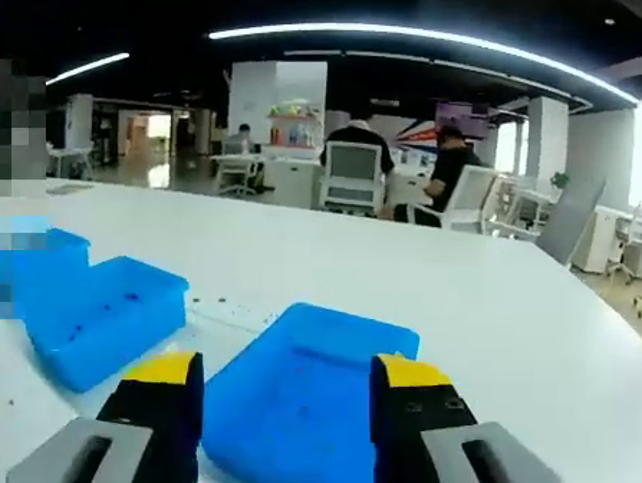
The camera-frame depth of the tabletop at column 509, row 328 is 370 millimeters.
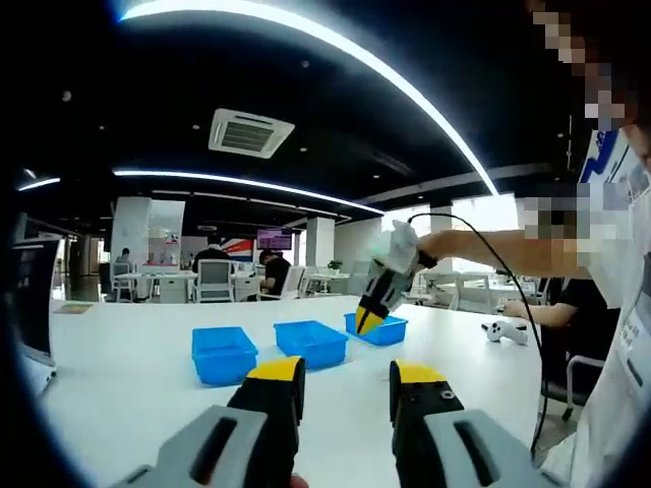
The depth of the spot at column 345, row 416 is 246 millimeters.
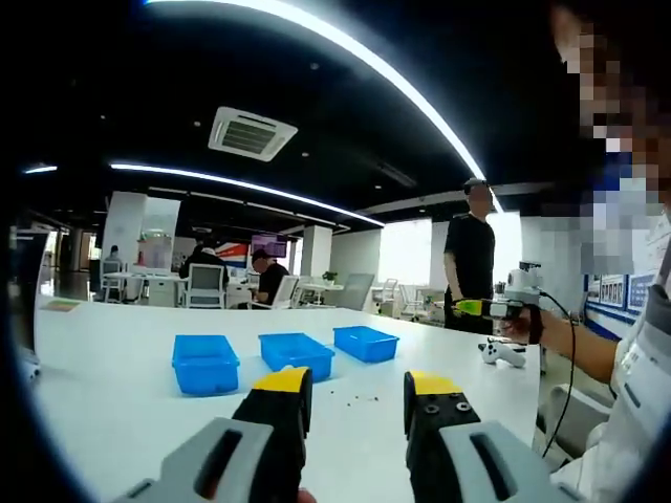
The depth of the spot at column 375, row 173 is 3271 millimeters.
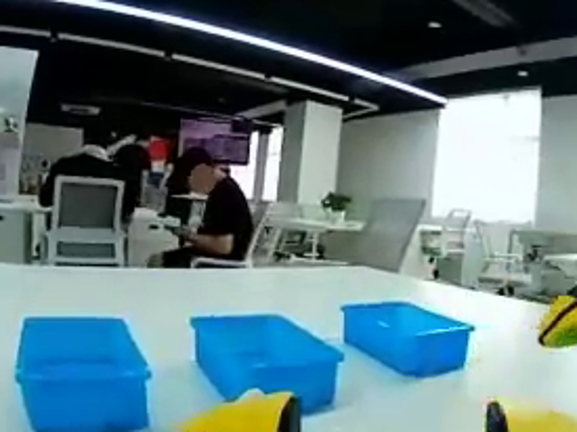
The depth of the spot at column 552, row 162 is 4013 millimeters.
